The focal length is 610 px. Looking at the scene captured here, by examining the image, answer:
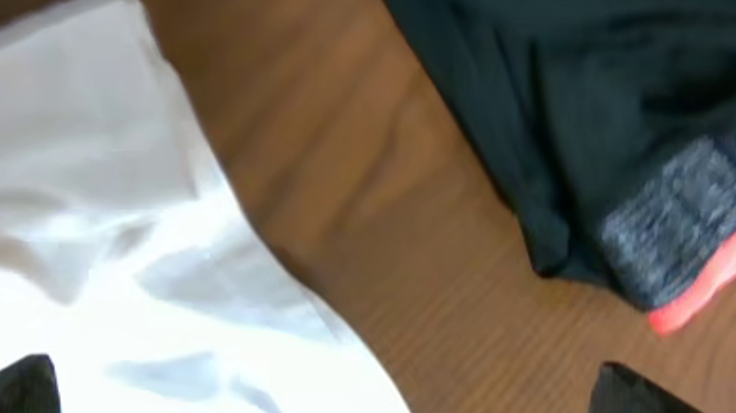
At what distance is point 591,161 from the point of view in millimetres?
232

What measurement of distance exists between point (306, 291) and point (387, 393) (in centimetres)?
4.6

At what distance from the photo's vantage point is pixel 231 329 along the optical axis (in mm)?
193

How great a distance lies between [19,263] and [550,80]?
18.7 centimetres

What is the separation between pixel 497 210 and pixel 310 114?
8.4cm

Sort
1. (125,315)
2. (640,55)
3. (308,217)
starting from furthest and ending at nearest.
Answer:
(640,55)
(308,217)
(125,315)

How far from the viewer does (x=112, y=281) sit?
17.8 cm

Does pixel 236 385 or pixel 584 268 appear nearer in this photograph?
pixel 236 385

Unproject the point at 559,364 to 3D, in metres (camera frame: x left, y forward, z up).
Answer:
(-0.075, 0.250, -0.063)

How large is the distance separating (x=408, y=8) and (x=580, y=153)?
0.273 ft

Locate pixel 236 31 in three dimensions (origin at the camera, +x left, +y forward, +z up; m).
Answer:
(0.045, 0.206, 0.060)

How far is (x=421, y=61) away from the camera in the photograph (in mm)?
234

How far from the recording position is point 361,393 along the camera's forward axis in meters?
0.210

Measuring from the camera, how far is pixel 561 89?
229mm

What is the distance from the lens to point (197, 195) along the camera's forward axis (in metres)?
0.192

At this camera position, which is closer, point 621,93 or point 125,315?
point 125,315

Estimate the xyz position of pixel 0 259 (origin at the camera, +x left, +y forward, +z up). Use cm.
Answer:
(10.3, 16.5, -1.5)

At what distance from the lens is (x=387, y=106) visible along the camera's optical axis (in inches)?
8.98

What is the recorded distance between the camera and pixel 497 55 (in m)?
0.229

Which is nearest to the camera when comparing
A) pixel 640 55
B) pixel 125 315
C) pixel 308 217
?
pixel 125 315

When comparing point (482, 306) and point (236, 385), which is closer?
point (236, 385)

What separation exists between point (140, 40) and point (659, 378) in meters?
0.248

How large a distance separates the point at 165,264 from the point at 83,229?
0.086ft
